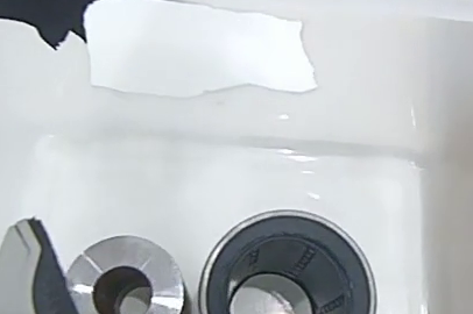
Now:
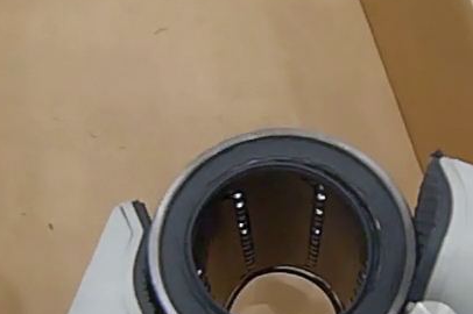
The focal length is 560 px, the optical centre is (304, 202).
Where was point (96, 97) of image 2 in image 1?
out of view
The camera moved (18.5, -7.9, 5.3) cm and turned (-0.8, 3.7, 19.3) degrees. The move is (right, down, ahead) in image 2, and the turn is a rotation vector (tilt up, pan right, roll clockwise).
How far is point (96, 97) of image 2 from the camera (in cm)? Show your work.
In image 1: out of view, so can't triangulate
Estimated depth ≈ 23.5 cm
